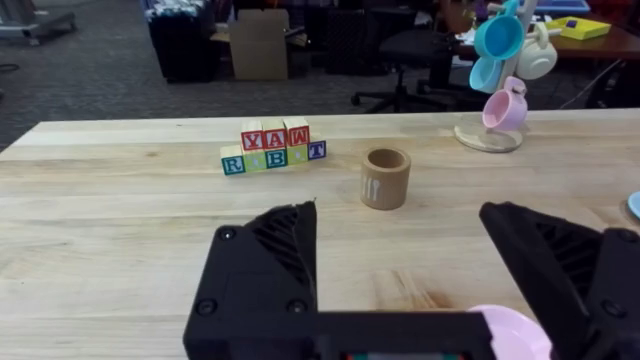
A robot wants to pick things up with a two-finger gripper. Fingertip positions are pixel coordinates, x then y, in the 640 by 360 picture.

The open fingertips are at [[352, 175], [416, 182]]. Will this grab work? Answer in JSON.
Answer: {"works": true}

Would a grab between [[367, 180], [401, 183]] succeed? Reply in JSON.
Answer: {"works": false, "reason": "too_narrow"}

